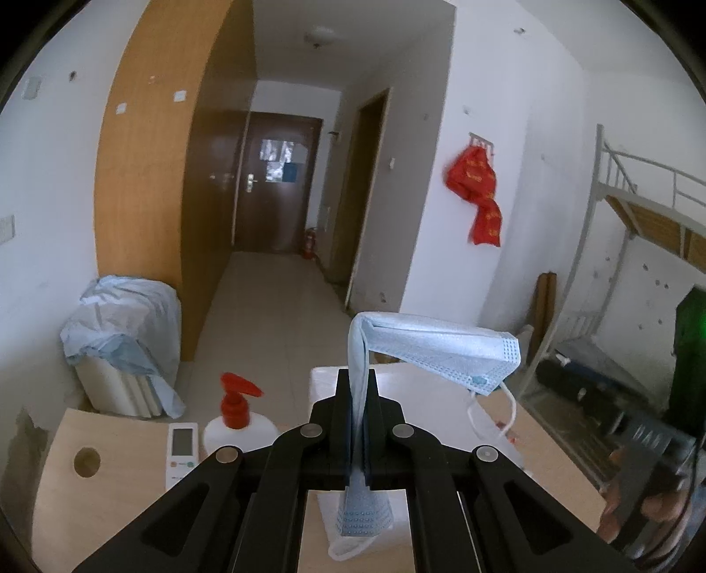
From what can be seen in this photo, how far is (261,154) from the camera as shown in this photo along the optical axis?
10.140 feet

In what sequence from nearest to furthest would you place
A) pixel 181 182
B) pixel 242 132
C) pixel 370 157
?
pixel 181 182 < pixel 370 157 < pixel 242 132

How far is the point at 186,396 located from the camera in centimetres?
121.2

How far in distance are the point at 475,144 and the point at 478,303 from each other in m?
1.10

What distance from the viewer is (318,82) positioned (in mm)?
2675

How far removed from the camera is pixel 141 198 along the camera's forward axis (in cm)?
97.7

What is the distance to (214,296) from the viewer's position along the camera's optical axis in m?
2.29

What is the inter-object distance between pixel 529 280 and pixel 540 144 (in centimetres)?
112.3

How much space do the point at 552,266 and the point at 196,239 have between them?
2.83 meters

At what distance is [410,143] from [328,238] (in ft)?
6.03

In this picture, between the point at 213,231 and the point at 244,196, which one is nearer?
the point at 213,231

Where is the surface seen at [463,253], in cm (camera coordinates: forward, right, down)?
(158.4, 68.5, -33.4)

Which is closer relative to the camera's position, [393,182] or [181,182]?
[181,182]

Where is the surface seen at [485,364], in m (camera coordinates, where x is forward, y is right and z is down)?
(0.118, 0.063, 0.028)

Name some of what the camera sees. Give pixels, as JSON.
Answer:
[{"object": "table", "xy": [53, 498]}]

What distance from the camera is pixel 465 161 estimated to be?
123.8cm

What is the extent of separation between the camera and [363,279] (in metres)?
2.15

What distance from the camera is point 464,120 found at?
118.8 centimetres
